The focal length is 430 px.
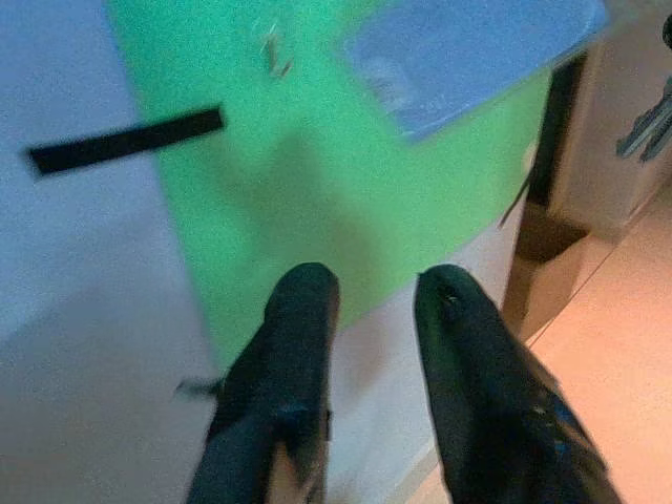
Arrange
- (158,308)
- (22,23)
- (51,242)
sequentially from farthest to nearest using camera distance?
(158,308), (51,242), (22,23)

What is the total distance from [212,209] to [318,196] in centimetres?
9.3

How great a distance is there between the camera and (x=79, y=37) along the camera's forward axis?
0.195 meters

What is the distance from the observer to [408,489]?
2.501 ft

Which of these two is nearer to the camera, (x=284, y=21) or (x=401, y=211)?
(x=284, y=21)

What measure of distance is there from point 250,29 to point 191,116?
0.062 meters

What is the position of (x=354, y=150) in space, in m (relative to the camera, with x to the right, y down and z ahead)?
(0.013, -0.084, 0.350)

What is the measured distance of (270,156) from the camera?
0.293 metres

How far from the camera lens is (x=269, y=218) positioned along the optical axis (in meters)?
0.313

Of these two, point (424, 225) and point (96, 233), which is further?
point (424, 225)

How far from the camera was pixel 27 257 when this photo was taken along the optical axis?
0.694 feet

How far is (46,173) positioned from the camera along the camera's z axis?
0.205 m

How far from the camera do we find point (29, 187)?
0.202m

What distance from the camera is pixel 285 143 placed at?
0.297m

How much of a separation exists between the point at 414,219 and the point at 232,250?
225 millimetres

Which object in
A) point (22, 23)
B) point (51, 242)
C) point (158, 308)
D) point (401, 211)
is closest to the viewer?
point (22, 23)

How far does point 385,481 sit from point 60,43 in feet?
2.363

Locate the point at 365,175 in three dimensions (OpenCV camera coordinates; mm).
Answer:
(24, -67, 373)

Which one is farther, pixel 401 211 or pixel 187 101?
pixel 401 211

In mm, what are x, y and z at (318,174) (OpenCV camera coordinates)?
(-15, -61, 332)

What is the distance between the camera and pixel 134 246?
24.9 centimetres

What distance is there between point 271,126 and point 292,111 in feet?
0.063

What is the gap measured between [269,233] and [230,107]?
9.6cm
